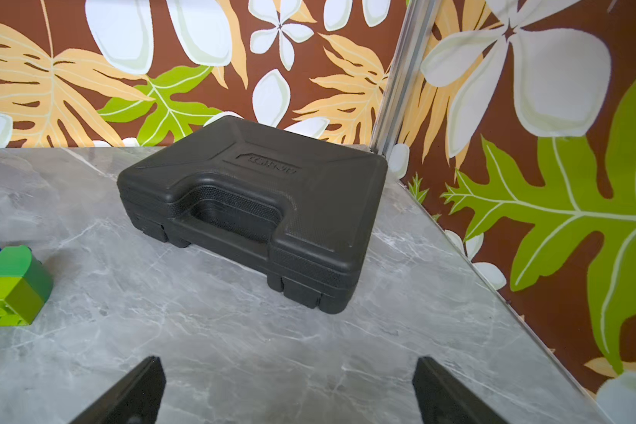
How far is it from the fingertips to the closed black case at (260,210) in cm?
15.2 centimetres

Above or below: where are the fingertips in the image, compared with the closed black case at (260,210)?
below

